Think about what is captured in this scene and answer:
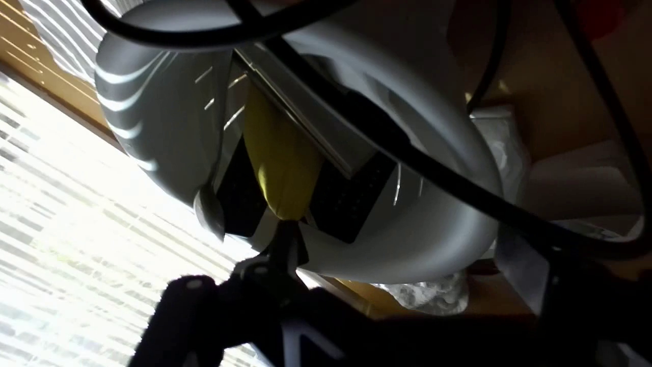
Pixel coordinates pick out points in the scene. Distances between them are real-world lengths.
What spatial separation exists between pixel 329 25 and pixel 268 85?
0.136 metres

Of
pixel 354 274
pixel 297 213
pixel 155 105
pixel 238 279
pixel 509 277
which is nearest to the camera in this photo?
pixel 238 279

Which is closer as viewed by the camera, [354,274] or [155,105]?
[155,105]

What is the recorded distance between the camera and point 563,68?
28.5 centimetres

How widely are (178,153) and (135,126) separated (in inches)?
1.74

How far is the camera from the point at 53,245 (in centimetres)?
57.4

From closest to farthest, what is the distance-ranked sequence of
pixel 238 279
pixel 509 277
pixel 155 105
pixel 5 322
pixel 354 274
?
pixel 238 279 < pixel 509 277 < pixel 155 105 < pixel 354 274 < pixel 5 322

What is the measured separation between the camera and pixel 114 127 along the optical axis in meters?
0.259

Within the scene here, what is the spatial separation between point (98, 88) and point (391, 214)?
0.244m

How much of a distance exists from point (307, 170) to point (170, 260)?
1.585 feet

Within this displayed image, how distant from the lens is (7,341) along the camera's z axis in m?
0.545

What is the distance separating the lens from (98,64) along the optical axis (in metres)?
0.212

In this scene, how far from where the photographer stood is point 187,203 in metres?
0.325

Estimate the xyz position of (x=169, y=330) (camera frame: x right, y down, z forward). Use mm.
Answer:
(-38, 34, 89)

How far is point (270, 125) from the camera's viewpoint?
287mm

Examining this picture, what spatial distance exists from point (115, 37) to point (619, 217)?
396 millimetres

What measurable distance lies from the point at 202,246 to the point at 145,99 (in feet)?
1.634

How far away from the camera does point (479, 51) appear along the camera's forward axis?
0.293 meters

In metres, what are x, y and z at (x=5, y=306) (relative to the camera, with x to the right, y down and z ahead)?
(-0.470, 0.175, 0.544)

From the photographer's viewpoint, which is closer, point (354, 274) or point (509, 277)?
point (509, 277)

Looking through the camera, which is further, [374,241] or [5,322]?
[5,322]

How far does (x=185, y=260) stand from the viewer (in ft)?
2.255

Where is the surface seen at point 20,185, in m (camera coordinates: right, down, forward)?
(-0.457, -0.001, 0.555)
